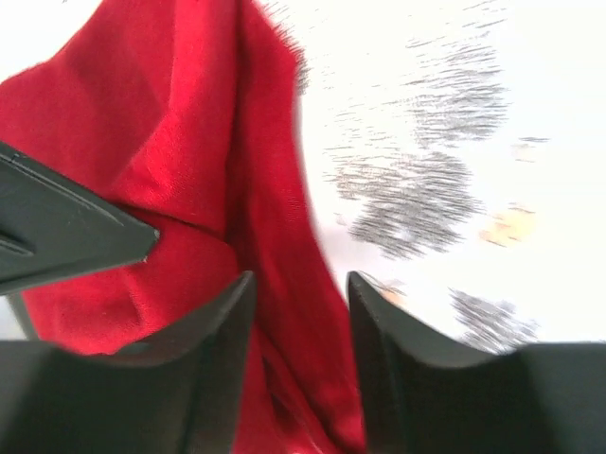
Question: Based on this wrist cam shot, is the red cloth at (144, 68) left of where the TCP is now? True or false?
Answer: True.

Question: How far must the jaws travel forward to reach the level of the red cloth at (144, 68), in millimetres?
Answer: Roughly 81 millimetres.

